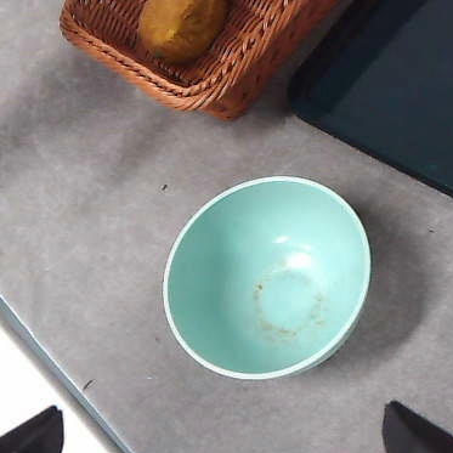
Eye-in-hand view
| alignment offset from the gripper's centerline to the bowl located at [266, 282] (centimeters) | 3 to the right / 5 down |
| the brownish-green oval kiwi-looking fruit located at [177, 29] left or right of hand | left |
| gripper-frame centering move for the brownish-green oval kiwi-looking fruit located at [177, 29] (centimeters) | 3 to the left / 10 up |
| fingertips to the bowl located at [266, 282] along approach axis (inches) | 9 |
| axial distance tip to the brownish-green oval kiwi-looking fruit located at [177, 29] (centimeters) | 35 |
